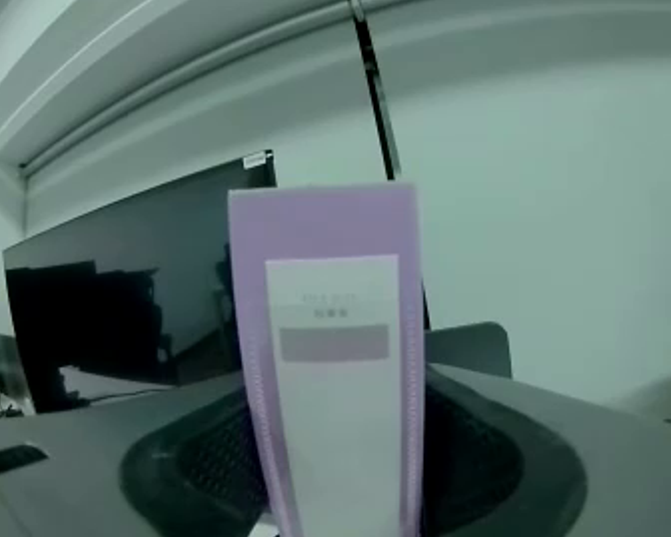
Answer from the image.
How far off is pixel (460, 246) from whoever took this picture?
About 0.593 m

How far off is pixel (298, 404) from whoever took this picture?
About 0.075 m

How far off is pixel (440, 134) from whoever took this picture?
About 0.581 m

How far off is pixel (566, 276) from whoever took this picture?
About 0.530 m

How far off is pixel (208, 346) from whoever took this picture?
About 0.274 m

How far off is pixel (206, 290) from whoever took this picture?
About 0.269 m

